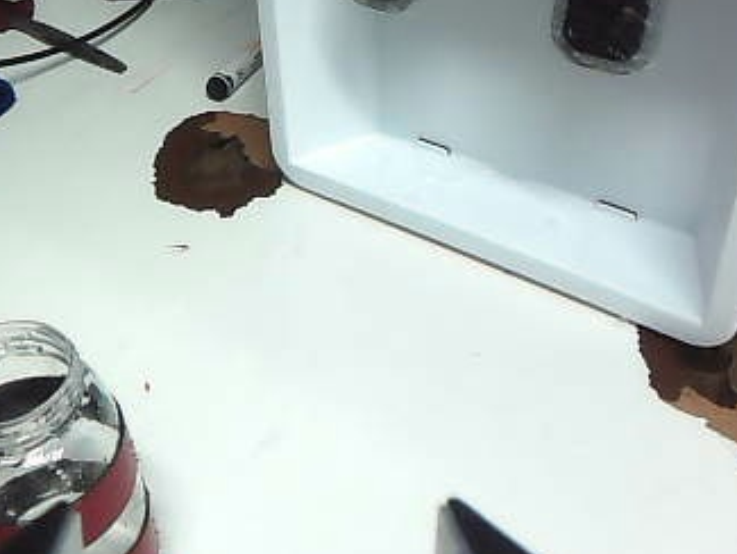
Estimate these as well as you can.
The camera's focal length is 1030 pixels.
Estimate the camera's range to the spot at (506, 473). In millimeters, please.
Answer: 428mm
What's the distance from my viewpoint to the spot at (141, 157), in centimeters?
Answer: 59.3cm
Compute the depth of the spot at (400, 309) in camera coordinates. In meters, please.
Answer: 0.497m
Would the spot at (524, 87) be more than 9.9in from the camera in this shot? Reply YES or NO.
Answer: YES
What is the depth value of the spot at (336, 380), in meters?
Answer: 0.465m
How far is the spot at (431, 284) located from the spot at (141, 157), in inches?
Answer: 7.8in
